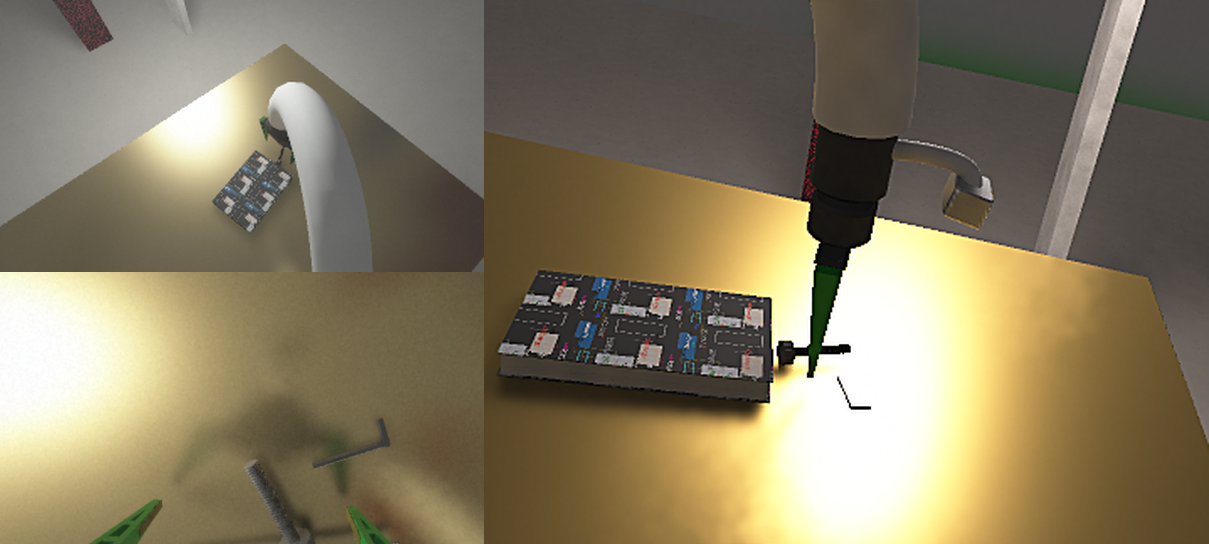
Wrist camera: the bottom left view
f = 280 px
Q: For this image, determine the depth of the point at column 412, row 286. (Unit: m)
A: 0.12
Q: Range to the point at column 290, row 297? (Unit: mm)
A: 132
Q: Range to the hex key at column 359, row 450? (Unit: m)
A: 0.14
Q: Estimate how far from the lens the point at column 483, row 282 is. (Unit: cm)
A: 12
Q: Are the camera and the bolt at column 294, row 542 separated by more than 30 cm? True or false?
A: false
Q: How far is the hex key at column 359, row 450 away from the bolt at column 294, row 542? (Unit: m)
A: 0.06
